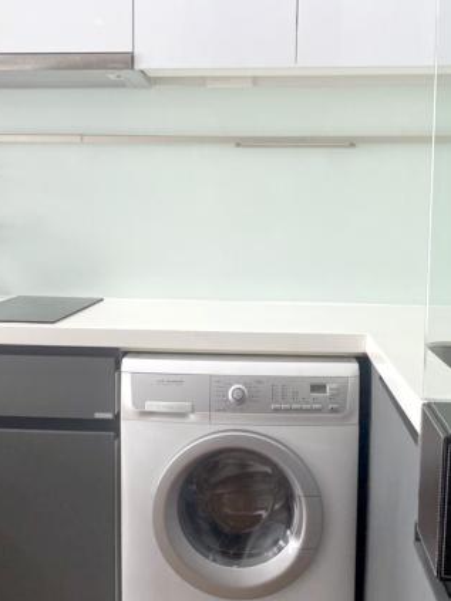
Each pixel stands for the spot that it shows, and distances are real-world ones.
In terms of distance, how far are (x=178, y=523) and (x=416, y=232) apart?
1.16 meters

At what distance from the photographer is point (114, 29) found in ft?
6.93

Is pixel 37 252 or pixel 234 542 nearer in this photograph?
pixel 234 542

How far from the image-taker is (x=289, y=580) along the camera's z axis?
1.88 m

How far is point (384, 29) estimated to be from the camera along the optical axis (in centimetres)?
207

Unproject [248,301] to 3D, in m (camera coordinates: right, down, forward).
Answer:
(0.07, 0.00, 2.46)

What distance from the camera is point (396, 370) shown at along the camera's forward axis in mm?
1416

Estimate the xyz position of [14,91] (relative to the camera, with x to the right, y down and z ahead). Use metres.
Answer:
(-0.67, -0.66, 2.48)

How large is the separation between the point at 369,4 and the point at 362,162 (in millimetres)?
495

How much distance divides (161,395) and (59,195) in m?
0.93

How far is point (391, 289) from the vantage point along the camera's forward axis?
2437 mm

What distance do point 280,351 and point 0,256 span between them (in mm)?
1120

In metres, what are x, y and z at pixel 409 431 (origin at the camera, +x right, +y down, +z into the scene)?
(0.31, 0.22, 1.31)

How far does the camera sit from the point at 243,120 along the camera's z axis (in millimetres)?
2425

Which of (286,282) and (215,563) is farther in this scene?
(286,282)

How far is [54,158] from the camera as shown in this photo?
2.48 m

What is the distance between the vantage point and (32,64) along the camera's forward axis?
2.13 meters

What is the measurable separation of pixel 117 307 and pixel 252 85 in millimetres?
795

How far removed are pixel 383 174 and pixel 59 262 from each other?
1.06 m

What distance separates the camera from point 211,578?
1882 millimetres
